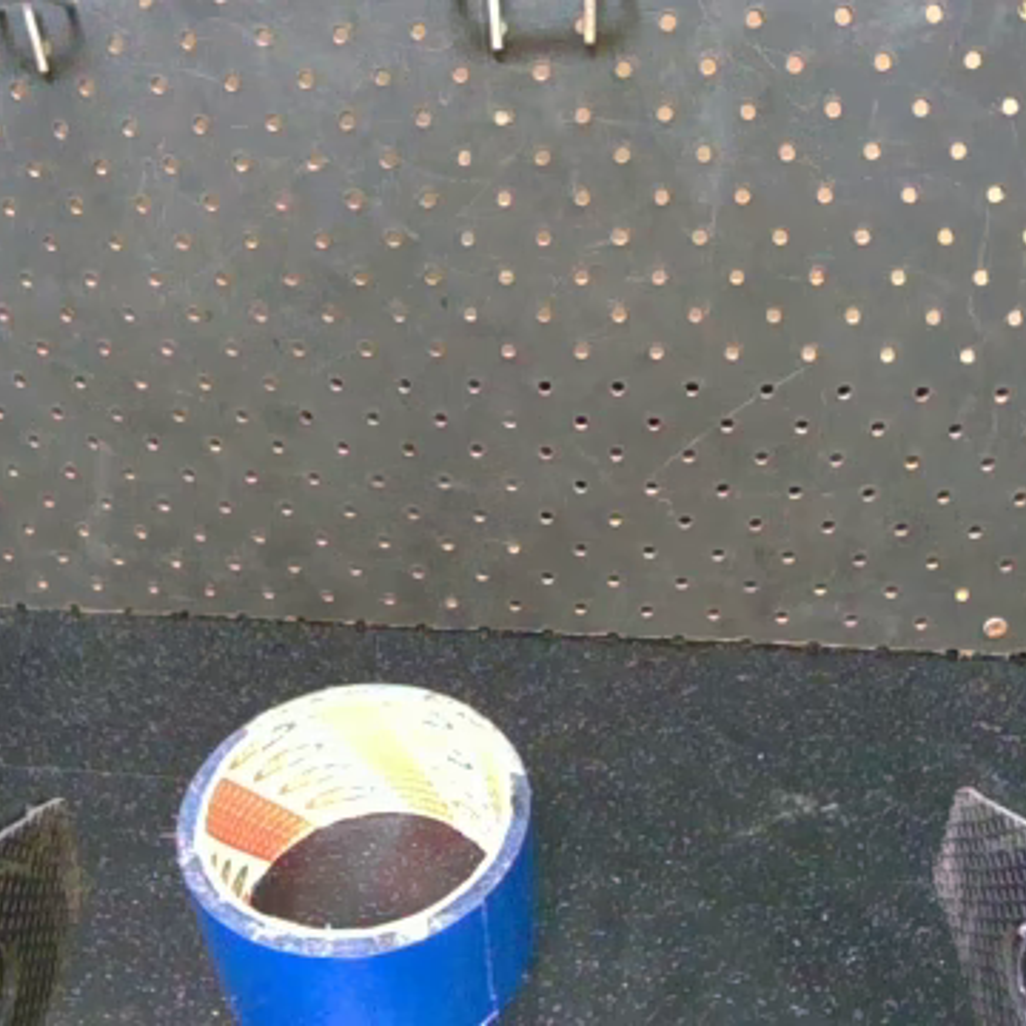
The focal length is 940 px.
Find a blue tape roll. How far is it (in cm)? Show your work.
Location: (423, 970)
Endpoints: (180, 855), (534, 855)
Size in the image = 534 - 180 = 354 px
Real size ≈ 8.6 cm
Depth = focal length · real size / size in the image = 940 · 8.6 / 354 = 22.8 cm
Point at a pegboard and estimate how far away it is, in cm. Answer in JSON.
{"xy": [779, 323], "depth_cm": 30.8}
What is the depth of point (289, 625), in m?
0.390
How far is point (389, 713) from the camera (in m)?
0.273
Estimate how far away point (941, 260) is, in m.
0.292
